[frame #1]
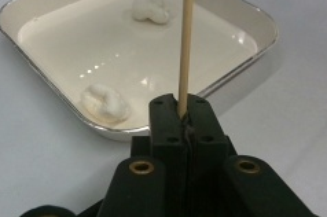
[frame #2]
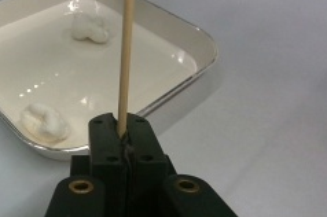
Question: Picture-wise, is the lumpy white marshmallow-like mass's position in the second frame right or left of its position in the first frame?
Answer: left

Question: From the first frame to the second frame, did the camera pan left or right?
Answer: right

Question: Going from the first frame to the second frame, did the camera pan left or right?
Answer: right

